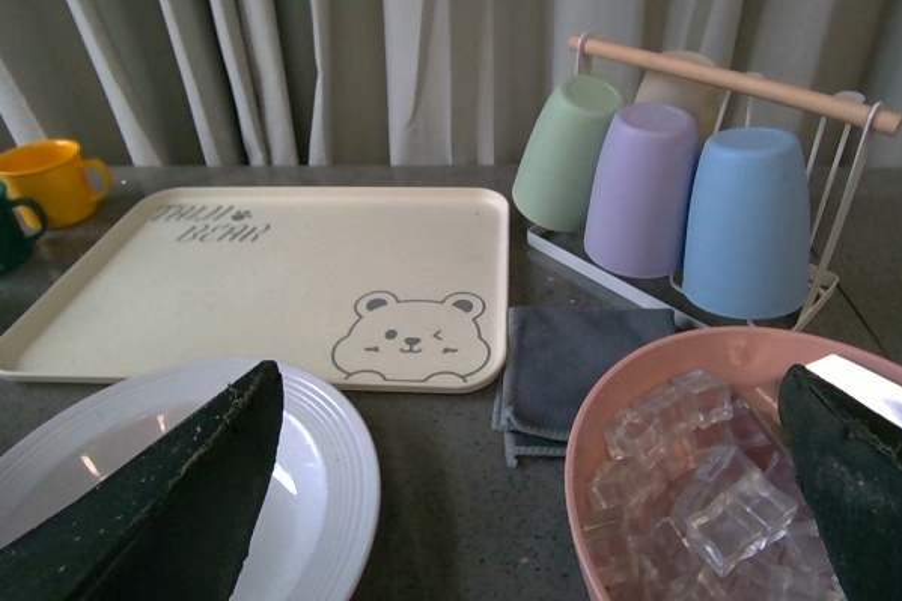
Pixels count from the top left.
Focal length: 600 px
How far apart are the fingertips and the cup rack at x=693, y=179 (centimetres)? Answer: I estimate 32.1 cm.
Gripper needs to go left or right to reach the grey cloth at x=580, y=353? Answer: Hmm, right.
How far must the jaws travel forward to reach the level of the grey cloth at x=580, y=353 (centimetres)? Answer: Estimated 24.8 cm.
